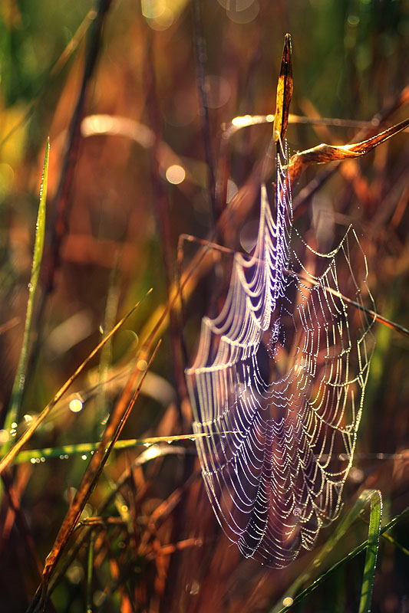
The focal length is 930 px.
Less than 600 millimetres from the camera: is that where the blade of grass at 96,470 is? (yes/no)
Yes

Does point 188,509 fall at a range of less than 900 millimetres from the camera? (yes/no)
Yes

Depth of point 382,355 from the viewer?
About 486 millimetres

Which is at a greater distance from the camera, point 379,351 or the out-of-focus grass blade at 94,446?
Point 379,351

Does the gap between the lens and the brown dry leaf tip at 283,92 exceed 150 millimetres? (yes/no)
Yes

